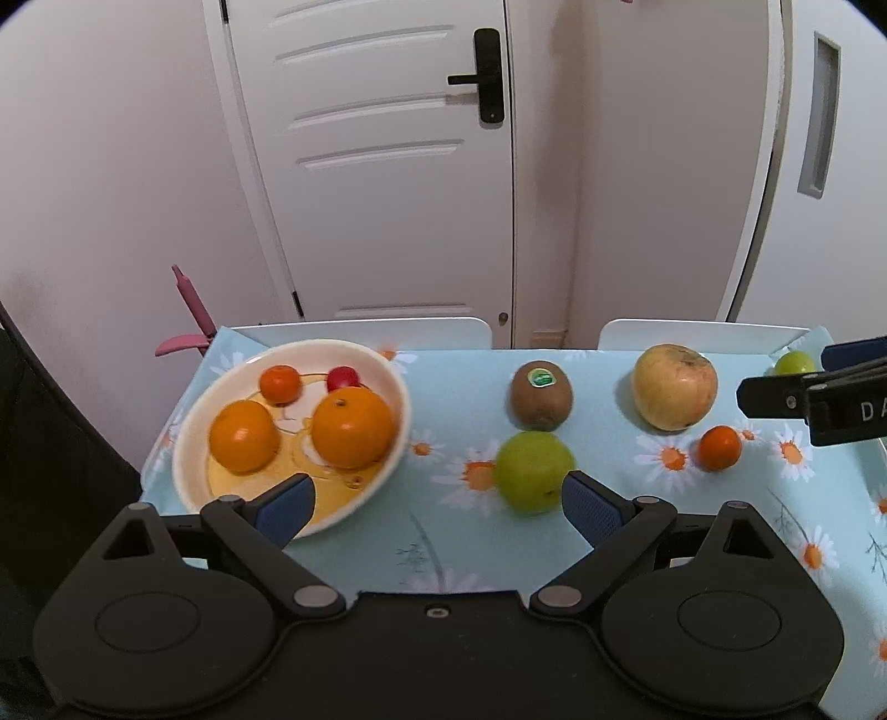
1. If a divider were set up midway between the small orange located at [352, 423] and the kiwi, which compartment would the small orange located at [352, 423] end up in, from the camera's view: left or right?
left
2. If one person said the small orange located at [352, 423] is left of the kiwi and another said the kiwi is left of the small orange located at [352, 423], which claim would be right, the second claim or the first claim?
the first claim
